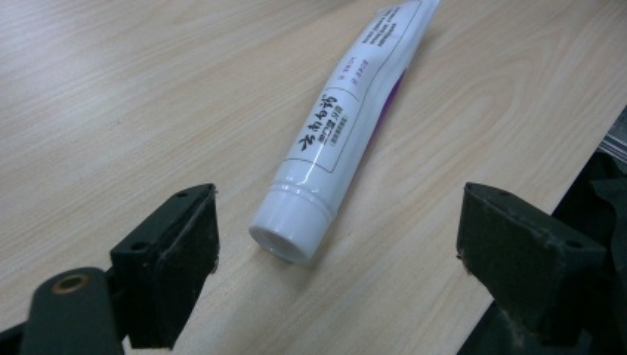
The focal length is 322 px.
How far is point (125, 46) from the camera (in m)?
0.198
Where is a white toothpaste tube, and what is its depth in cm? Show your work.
Location: (348, 126)
Endpoints: (314, 105), (373, 135)
Size in pixels = sqrt((373 - 314)^2 + (135 - 105)^2) = 66 px
Actual size ≈ 3.1 cm
Depth = focal length * actual size / size in pixels = 322 * 3.1 / 66 = 15.1 cm
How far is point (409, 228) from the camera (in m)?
0.146
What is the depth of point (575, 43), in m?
0.238
